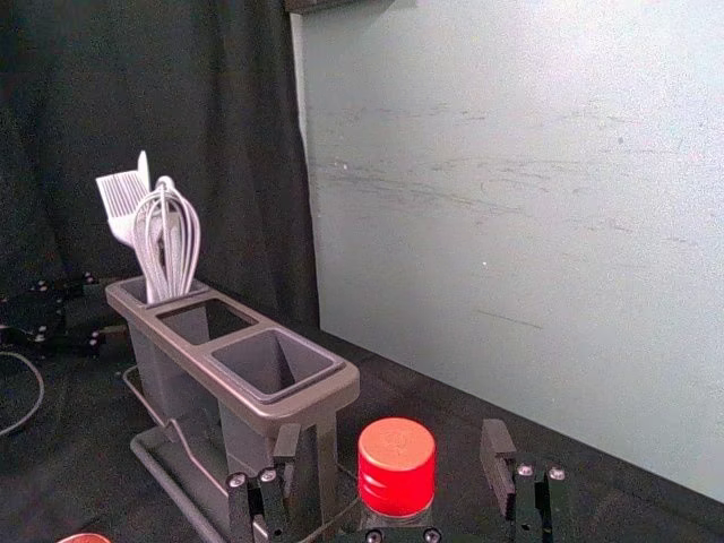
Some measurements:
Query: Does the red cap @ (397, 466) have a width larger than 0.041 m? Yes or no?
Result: No
